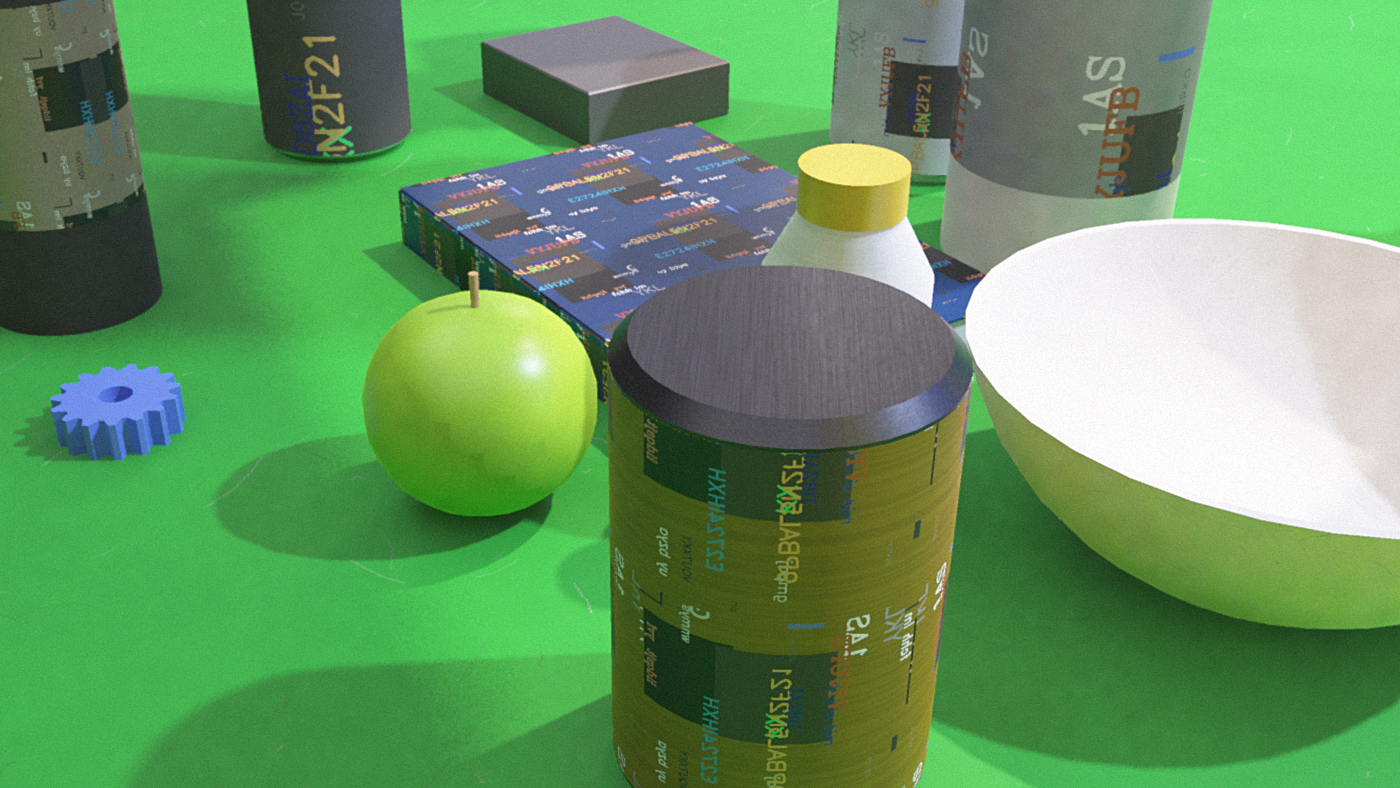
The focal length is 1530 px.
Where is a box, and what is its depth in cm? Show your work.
Pixel: (604, 79)
Opposite edges: (497, 100), (716, 57)
Size in pixels = sqrt((716 - 497)**2 + (100 - 57)**2) = 223 px
Actual size ~ 10.9 cm
Distance from the camera = focal length * actual size / size in pixels = 1530 * 10.9 / 223 = 74.8 cm
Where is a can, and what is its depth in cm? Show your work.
Pixel: (780, 528)
Opposite edges: (609, 526), (954, 526)
Size in pixels = 954 - 609 = 345 px
Actual size ~ 7.1 cm
Distance from the camera = focal length * actual size / size in pixels = 1530 * 7.1 / 345 = 31.5 cm
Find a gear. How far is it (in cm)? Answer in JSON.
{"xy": [118, 412], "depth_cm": 46.7}
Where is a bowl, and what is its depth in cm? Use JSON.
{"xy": [1209, 409], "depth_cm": 48.3}
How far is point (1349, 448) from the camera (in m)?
0.47
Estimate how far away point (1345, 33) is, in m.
0.88
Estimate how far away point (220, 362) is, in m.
0.52
